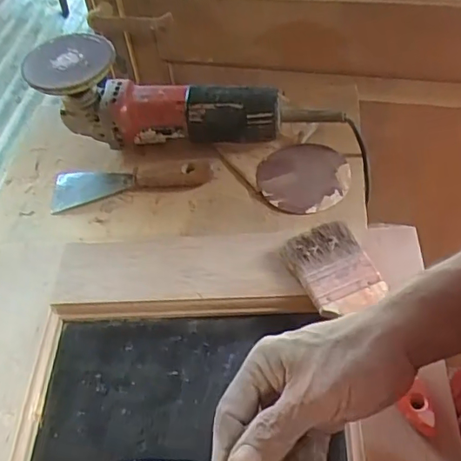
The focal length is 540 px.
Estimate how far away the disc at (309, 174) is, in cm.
57.3
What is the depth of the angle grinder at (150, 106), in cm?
59.5
